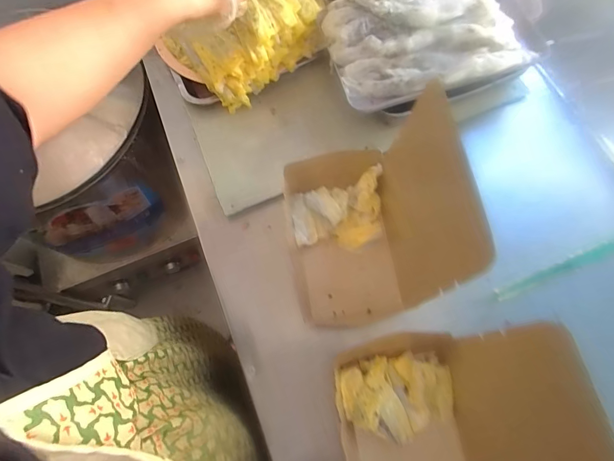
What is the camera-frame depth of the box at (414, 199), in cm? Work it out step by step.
Edge pixels: (423, 91), (483, 271)
True size parallel to the image plane ≈ 25.1 cm
Size in the image = √((483 - 423)² + (271 - 91)²) = 190 px
Focal length ≈ 370 px
Depth = focal length · true size / size in the image = 370 · 25.1 / 190 = 48.9 cm
